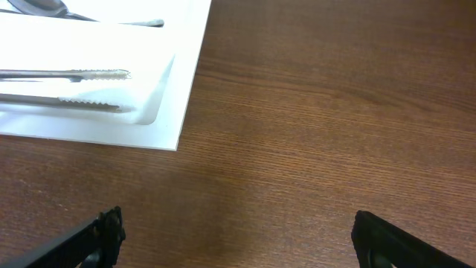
Q1. What's the approach-axis offset to the spoon from the fingertips? No need to be exact. Spell it out.
A1. twenty-four centimetres

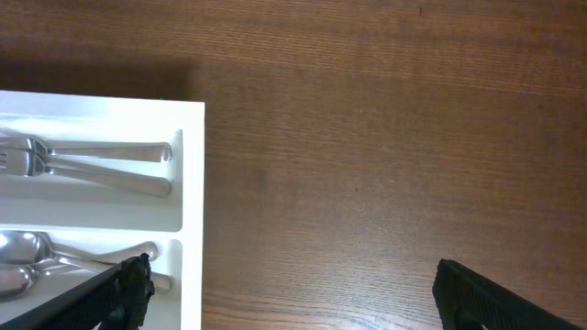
Q2. What's the approach-axis offset to the fork at column 21, row 163 from the fingertips? No need to be exact. Spell it out.
A2. twenty centimetres

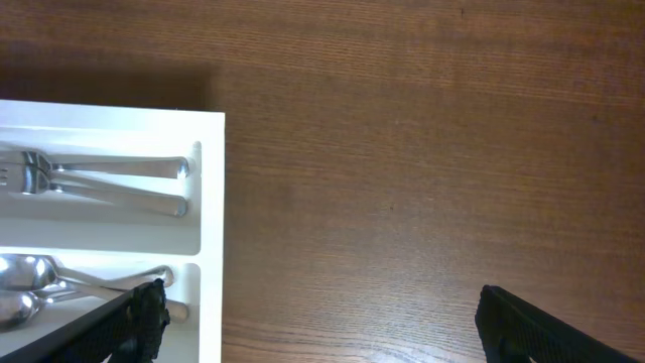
Q3. What's the approach-axis offset to the fork at column 23, row 177 from the fingertips? No need to be exact. Spell it out.
A3. twenty centimetres

